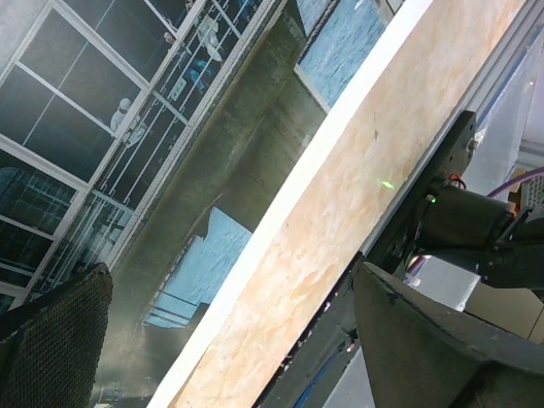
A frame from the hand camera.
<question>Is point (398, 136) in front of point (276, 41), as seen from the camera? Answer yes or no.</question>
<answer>No.</answer>
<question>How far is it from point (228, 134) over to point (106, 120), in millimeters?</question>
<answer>56 mm.</answer>
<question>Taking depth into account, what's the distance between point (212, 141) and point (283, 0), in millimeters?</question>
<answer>58 mm.</answer>
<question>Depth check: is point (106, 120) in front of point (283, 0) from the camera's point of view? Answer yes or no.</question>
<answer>Yes.</answer>
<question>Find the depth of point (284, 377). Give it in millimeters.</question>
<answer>318 mm.</answer>
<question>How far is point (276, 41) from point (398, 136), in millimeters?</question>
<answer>173 mm.</answer>
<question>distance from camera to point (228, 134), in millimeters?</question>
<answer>176 mm.</answer>
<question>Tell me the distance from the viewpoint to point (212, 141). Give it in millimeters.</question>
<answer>171 mm.</answer>
